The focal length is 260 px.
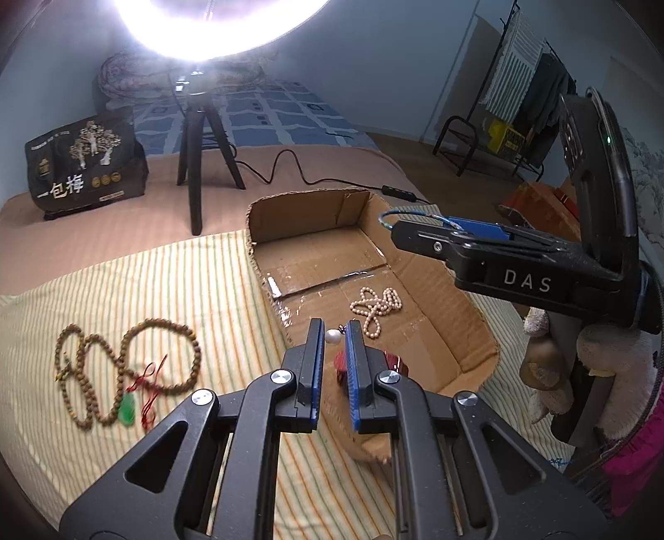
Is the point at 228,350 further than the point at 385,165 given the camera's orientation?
No

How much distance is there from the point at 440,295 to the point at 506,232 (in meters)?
0.120

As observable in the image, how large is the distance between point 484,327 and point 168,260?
1.157ft

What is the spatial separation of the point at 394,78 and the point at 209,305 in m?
1.913

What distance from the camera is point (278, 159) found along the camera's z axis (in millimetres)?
464

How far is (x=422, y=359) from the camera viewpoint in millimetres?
243

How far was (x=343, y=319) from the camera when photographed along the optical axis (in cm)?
26.0

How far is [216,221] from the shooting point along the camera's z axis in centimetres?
32.4

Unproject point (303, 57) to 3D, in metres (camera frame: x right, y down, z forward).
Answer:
(-0.177, -1.236, 1.181)

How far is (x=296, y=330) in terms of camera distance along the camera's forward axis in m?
0.239

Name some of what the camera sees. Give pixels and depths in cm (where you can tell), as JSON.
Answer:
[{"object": "long brown bead necklace", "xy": [124, 370]}, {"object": "clothes rack", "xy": [467, 126]}, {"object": "cardboard box", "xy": [473, 309], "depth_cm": 23.2}, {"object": "small white pearl earring", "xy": [333, 336]}, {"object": "striped cloth", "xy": [124, 290], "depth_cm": 21.2}]

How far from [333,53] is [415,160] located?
914 mm

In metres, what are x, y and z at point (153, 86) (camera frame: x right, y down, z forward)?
(-0.693, -0.682, 0.628)

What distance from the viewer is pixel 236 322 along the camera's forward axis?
23.2 cm

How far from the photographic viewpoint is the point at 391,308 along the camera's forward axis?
0.914 ft

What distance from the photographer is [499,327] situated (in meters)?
0.306

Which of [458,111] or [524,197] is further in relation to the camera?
[458,111]

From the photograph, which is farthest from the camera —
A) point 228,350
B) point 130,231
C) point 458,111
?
point 458,111
